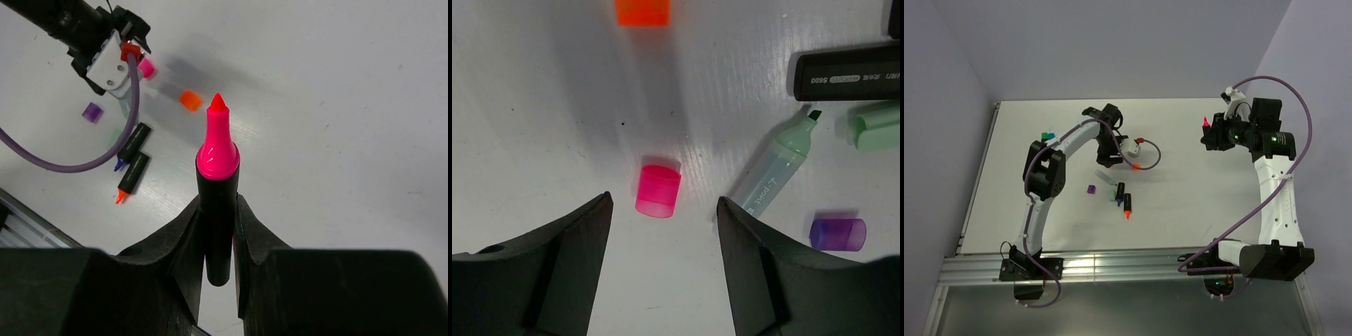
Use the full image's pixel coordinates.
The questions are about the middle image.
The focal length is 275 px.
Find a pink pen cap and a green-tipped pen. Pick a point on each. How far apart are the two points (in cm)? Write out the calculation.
Pink pen cap: pixel (657, 191), depth ≈ 17.2 cm
Green-tipped pen: pixel (777, 168), depth ≈ 16.5 cm
Difference in the image plane ≈ 7.4 cm
Depth difference = 17.2 − 16.5 = 0.7 cm
Total distance = √(difference in the image plane² + depth difference²) = √(7.4² + 0.7²) = 7.4 cm
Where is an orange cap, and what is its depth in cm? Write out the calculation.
Position in the image: (642, 12)
Opposite edges: (616, 13), (670, 13)
Span in the image = 670 − 616 = 54 px
Physical span ≈ 2.6 cm
Depth = focal length × physical span ÷ span in the image = 275 × 2.6 ÷ 54 = 13.2 cm
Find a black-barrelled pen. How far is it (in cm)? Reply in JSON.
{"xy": [848, 72], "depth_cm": 13.7}
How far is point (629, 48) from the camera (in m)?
0.147
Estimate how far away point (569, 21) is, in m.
0.141
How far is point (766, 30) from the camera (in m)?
0.140
